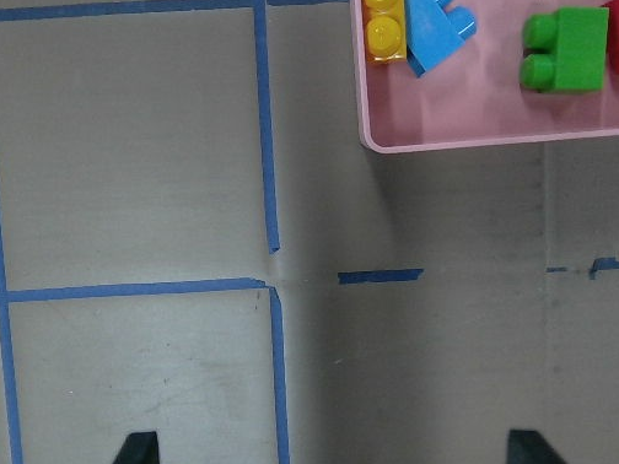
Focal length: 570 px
distance camera the point at (26, 345)
Answer in centimetres. -> 49.4 centimetres
For this image, determine the depth of the point at (186, 49). Answer in centimetres. -> 47.8 centimetres
I want the one farther from the camera, the point at (108, 383) or the point at (398, 50). -> The point at (108, 383)
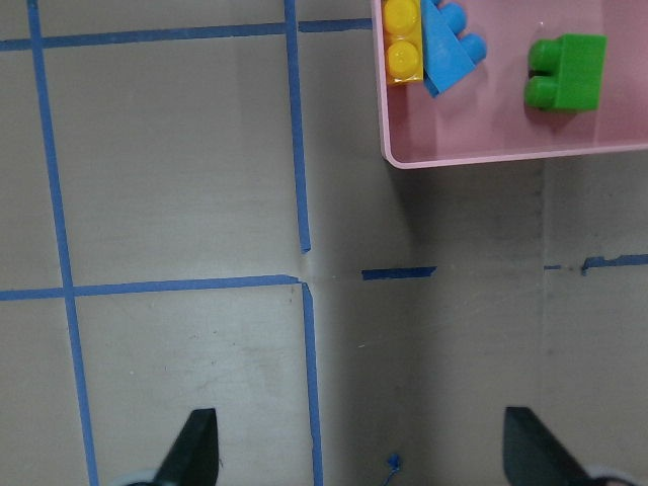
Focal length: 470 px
distance camera the point at (113, 264)
Answer in centimetres. -> 46.8 centimetres
For this image, determine the depth of the point at (64, 216). Answer in centimetres. -> 46.1 centimetres
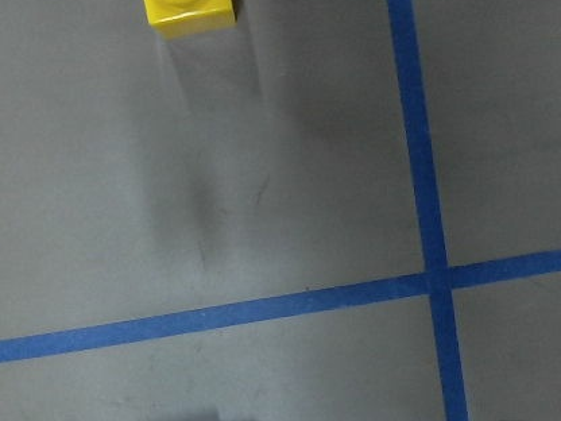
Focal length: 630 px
distance camera the point at (313, 116)
Answer in centimetres. -> 26.4 centimetres
For this image, determine the depth of the point at (363, 178). Answer in centimetres. -> 26.8 centimetres
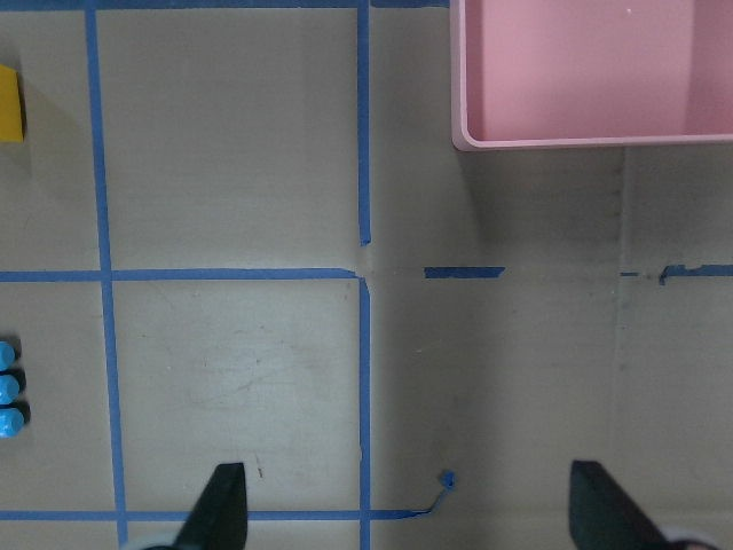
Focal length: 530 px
distance camera the point at (227, 179)
Answer in centimetres. -> 48.2 centimetres
For this image, determine the depth of the point at (276, 111). Answer in centimetres. -> 47.5 centimetres
